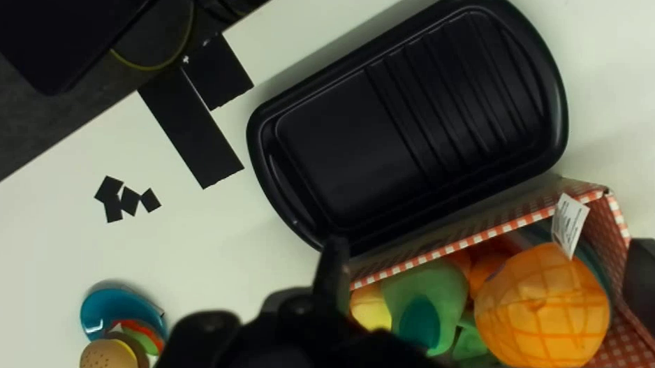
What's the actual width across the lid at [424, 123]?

Approximately 15.5 cm.

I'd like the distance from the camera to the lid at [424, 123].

Approximately 43.5 cm.

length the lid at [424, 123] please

Approximately 25.6 cm.

